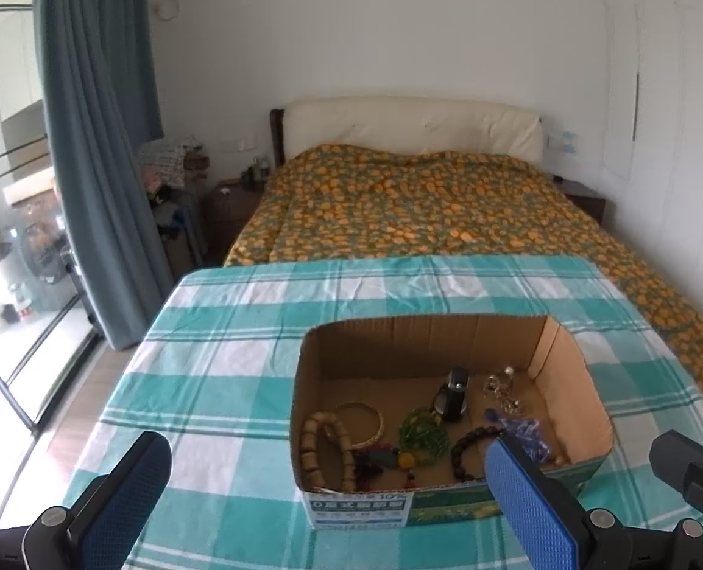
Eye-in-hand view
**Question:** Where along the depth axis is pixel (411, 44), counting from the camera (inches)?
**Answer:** 79.4 inches

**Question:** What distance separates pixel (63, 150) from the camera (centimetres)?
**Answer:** 119.6 centimetres

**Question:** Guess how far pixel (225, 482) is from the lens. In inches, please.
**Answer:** 13.1 inches

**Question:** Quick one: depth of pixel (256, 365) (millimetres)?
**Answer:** 487 millimetres

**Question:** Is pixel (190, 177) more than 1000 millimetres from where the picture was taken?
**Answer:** yep

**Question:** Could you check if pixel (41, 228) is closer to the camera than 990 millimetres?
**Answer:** nope

